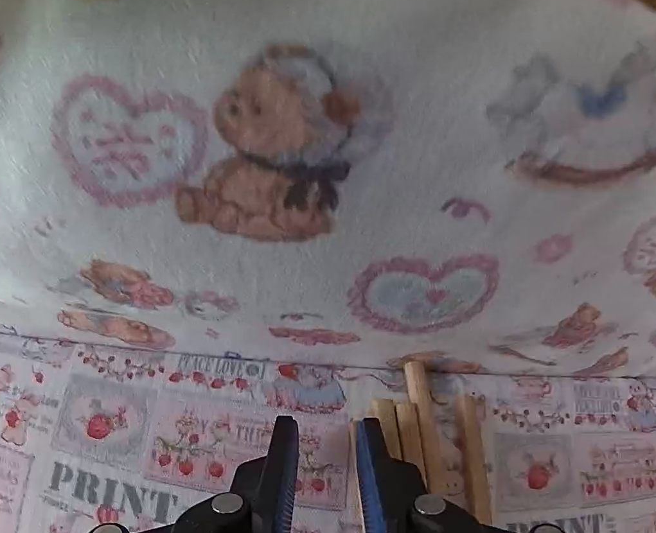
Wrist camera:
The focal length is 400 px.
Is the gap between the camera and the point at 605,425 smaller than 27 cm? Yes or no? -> yes
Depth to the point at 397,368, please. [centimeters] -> around 14.6 cm
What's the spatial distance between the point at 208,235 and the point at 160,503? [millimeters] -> around 97 mm
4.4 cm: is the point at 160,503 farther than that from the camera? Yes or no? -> yes
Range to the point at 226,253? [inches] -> around 3.1 in
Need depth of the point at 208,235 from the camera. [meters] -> around 0.075 m
